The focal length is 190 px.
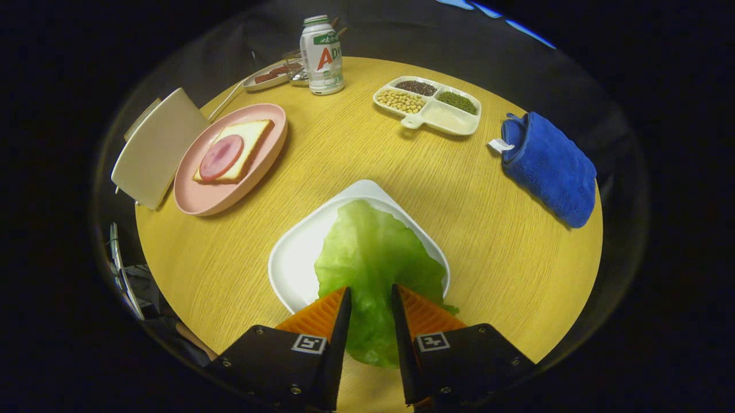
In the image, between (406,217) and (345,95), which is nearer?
(406,217)

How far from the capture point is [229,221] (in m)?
0.180

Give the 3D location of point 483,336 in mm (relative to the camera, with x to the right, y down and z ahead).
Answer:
(51, 65, 57)

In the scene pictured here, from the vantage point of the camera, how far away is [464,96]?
242 mm

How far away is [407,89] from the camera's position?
0.240m

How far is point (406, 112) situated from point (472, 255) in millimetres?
222

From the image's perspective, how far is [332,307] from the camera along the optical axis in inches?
4.25

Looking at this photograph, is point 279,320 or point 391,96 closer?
point 279,320

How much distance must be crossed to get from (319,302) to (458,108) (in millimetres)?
322

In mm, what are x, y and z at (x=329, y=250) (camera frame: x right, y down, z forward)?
(-36, 35, 153)

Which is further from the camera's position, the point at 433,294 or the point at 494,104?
the point at 494,104

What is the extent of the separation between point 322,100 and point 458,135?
0.230 metres

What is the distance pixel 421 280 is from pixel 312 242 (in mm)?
105

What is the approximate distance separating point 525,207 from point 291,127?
1.144 ft

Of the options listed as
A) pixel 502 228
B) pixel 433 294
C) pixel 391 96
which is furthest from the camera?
pixel 391 96

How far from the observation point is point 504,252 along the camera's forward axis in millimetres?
163

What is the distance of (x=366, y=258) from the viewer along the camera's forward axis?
0.146 m

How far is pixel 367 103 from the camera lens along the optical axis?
249mm

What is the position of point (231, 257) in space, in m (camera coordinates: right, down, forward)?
(-0.161, 0.057, 0.164)

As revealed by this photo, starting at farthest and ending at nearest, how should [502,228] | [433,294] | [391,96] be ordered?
[391,96] > [502,228] > [433,294]

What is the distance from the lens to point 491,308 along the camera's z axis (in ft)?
0.460

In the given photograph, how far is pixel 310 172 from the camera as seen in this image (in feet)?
0.671

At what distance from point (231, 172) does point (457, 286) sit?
28.9 centimetres
